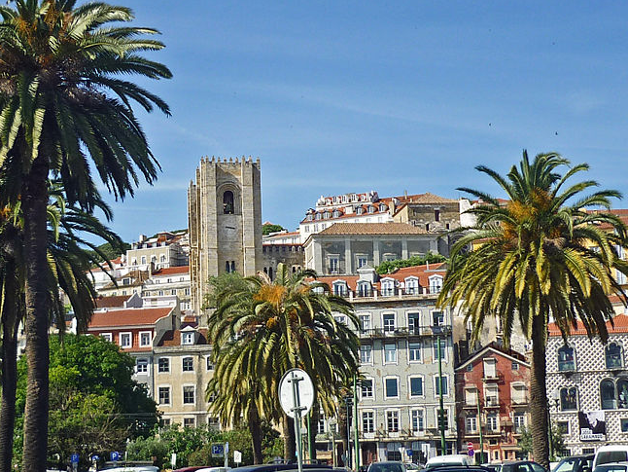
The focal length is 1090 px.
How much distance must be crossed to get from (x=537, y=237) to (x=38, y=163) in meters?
18.1

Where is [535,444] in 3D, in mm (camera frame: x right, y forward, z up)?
(7915, 39097, -7449)

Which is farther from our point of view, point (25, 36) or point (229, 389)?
point (229, 389)

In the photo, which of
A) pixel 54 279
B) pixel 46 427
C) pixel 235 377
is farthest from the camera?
pixel 235 377

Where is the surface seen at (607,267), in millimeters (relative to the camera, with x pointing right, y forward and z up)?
(10069, 37587, -1069)

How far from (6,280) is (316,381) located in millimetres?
13881

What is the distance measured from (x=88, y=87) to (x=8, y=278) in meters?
8.50

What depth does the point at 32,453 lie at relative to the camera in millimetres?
26736

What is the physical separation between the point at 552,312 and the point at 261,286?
550 inches

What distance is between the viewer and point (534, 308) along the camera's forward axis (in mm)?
37334

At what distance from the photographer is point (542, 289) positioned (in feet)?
120

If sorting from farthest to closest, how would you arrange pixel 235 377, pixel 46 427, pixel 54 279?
pixel 235 377
pixel 54 279
pixel 46 427

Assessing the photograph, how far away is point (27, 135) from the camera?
27.0 metres

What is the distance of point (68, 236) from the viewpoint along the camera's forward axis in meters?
36.1

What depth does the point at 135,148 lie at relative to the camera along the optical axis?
2968cm

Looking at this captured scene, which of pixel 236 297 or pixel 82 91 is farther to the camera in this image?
pixel 236 297

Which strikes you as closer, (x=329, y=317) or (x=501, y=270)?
(x=501, y=270)

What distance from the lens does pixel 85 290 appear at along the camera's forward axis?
3622cm

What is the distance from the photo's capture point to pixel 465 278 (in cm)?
3985

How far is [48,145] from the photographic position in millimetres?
28886

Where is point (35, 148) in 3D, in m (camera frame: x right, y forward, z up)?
(-6.96, 26.95, 2.19)

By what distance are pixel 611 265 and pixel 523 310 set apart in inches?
133

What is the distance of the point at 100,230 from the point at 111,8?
921 cm
